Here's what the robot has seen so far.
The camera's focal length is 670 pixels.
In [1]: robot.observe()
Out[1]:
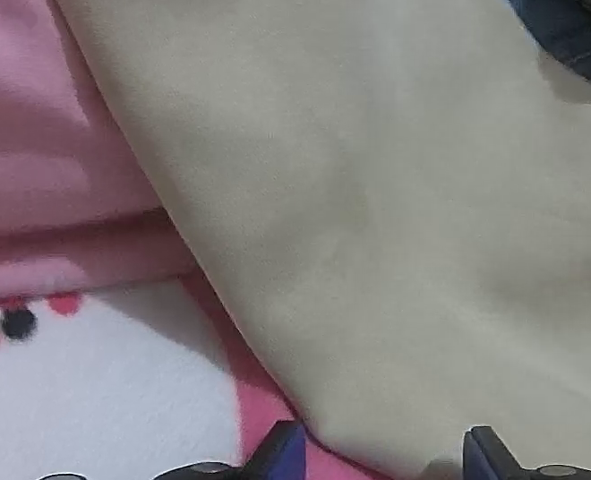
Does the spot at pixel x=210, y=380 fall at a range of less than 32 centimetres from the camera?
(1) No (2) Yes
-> (2)
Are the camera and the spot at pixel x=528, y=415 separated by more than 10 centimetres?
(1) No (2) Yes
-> (2)
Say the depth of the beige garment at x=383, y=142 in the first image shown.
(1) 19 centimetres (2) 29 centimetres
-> (1)
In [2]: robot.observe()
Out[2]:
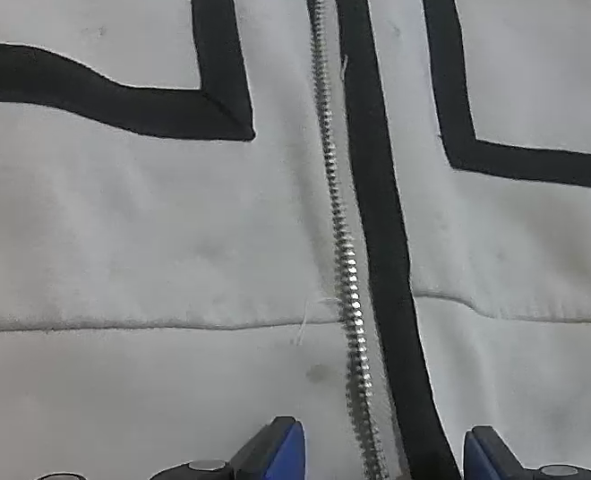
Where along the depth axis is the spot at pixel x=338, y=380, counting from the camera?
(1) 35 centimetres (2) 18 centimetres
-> (2)
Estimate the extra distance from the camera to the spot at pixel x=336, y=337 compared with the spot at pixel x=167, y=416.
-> 4 centimetres
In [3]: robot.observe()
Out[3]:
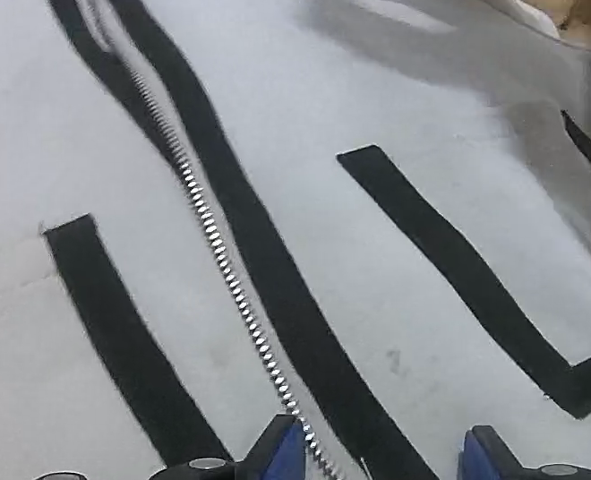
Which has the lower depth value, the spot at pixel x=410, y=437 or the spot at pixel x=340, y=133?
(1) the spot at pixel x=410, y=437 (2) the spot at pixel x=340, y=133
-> (1)
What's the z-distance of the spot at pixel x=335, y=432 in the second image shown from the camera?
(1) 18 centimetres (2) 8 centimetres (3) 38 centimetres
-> (1)
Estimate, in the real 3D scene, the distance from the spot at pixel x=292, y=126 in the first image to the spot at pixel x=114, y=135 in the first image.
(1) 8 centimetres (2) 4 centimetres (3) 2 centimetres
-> (2)
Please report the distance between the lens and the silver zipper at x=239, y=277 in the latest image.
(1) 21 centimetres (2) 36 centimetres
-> (1)
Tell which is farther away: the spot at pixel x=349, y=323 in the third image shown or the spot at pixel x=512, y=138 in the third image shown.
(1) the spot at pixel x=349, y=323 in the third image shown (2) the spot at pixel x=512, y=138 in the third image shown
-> (2)
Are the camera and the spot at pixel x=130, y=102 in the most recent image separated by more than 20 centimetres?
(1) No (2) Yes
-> (2)
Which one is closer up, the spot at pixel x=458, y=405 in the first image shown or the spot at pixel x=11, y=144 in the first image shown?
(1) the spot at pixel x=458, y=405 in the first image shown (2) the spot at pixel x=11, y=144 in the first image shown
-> (2)
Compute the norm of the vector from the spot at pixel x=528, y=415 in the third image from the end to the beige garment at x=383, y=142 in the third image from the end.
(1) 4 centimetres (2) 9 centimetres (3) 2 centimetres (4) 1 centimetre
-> (2)
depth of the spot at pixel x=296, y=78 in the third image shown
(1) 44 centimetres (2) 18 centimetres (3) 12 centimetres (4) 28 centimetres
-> (4)
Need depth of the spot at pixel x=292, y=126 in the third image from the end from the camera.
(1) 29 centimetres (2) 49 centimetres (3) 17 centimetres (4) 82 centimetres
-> (3)
